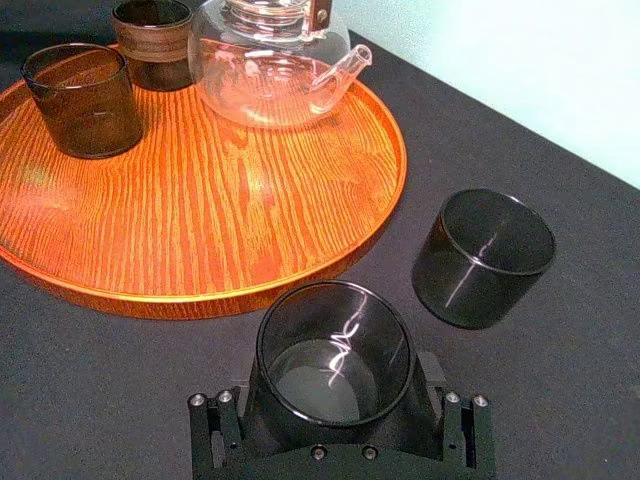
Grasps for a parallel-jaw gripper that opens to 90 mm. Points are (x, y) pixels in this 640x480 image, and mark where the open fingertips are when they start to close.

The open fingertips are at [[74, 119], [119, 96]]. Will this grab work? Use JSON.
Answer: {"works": false, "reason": "too_narrow"}

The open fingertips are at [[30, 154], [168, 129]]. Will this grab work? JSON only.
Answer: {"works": false, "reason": "slips"}

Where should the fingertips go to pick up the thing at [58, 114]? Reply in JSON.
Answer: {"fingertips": [[22, 113], [149, 92]]}

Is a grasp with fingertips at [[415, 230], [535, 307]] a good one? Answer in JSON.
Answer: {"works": true}

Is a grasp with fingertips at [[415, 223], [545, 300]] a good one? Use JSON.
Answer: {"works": true}

